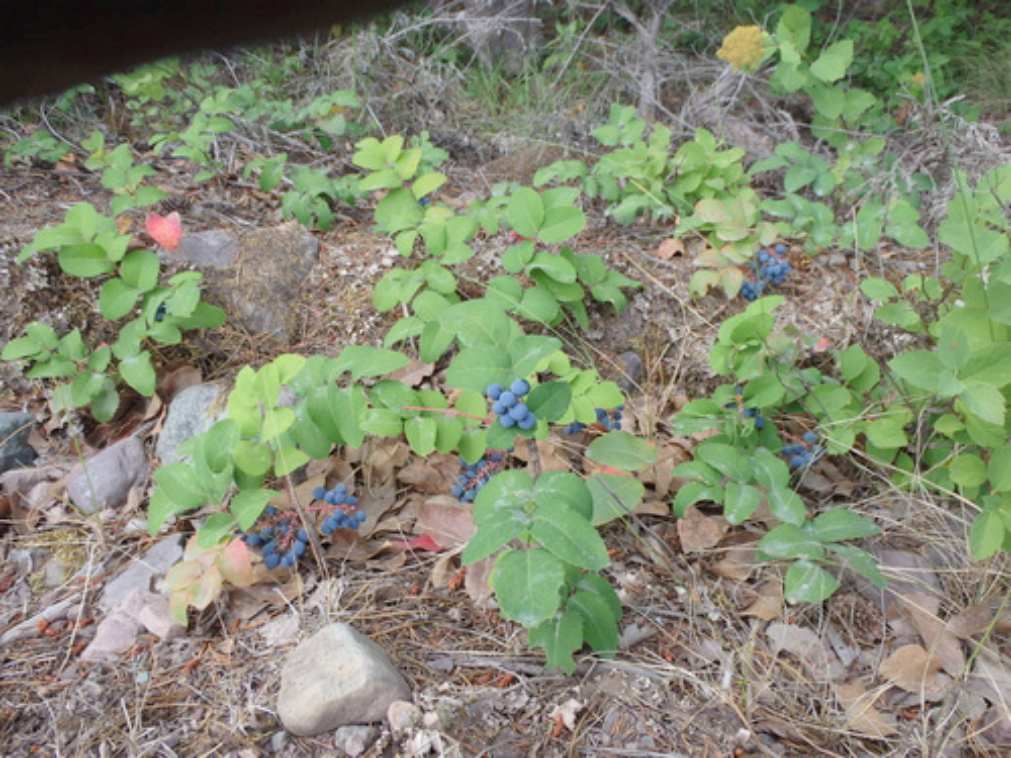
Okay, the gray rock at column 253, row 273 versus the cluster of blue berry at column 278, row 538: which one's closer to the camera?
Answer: cluster of blue berry
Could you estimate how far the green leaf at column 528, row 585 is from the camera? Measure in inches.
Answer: 21.8
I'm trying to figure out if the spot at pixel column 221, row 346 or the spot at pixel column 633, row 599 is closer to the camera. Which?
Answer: spot at pixel column 633, row 599
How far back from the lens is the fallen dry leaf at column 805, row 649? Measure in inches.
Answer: 28.2
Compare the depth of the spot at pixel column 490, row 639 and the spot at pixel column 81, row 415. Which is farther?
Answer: spot at pixel column 81, row 415
